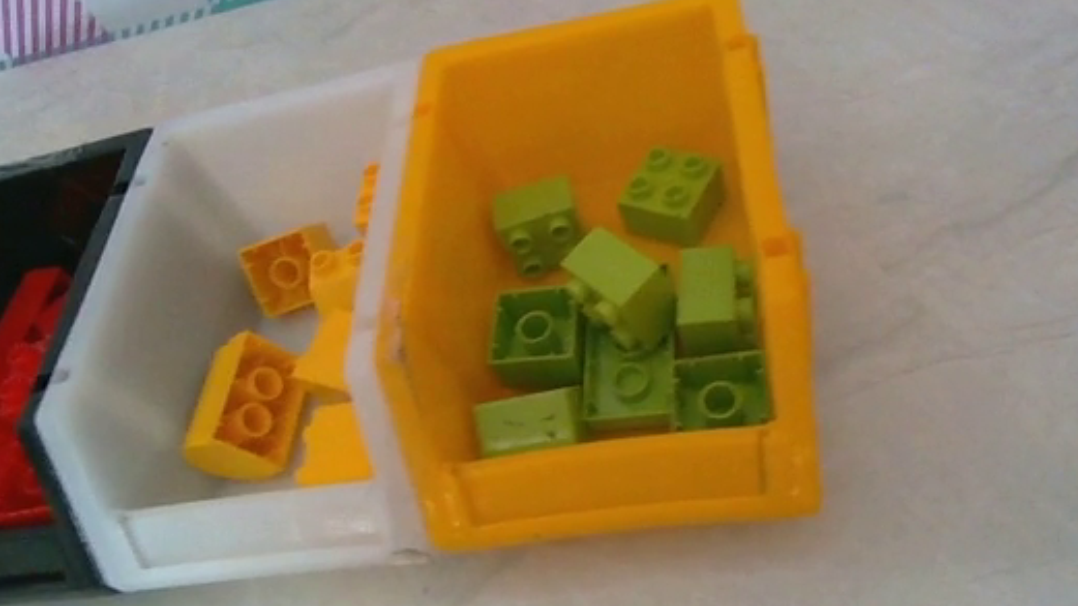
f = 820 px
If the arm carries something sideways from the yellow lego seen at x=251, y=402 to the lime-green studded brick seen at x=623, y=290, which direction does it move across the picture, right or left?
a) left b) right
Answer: b
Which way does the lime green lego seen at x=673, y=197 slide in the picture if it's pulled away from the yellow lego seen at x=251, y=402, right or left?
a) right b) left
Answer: a
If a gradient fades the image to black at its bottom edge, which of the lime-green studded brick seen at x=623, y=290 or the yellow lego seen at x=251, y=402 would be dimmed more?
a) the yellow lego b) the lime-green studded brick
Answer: a
